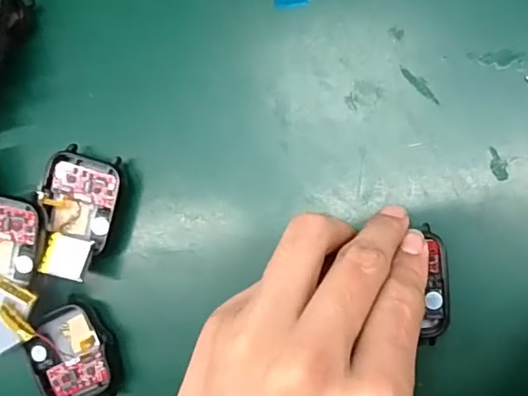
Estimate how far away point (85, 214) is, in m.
0.224
